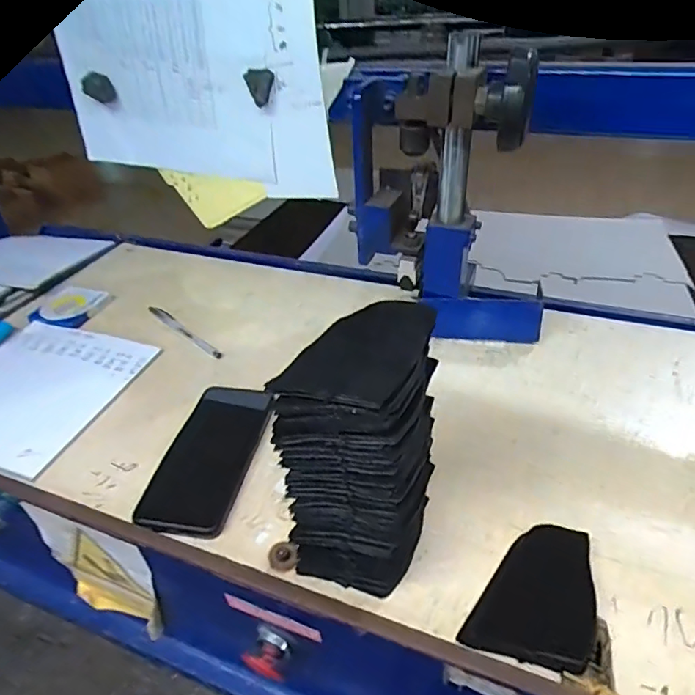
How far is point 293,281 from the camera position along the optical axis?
0.676 m

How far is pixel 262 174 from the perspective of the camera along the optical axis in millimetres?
644

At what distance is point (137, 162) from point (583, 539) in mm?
678

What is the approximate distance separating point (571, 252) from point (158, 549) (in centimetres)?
143.2

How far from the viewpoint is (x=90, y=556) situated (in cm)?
46.6

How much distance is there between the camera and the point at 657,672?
1.040 feet

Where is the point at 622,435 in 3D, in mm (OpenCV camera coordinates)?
(248, 80, 462)

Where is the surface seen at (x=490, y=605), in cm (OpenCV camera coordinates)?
(9.8, 17.7, 35.0)

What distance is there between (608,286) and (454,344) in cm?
106.4

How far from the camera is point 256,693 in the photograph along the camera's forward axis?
0.476 m

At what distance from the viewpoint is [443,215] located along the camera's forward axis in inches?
20.51

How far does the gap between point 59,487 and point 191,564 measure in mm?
158

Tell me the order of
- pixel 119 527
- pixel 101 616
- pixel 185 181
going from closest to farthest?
pixel 119 527 < pixel 101 616 < pixel 185 181

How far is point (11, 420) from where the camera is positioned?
62.2cm

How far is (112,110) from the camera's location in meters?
0.677

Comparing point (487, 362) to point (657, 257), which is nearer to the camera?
point (487, 362)

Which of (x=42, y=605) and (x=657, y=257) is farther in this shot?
(x=657, y=257)

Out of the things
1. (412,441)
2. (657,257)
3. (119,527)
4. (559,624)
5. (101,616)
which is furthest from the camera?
(657,257)

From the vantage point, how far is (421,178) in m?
0.547

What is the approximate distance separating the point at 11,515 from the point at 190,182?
452 millimetres

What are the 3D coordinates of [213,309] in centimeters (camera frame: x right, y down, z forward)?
(-17.1, -4.8, 65.2)

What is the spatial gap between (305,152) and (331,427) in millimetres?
424

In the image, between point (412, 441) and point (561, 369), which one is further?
point (561, 369)
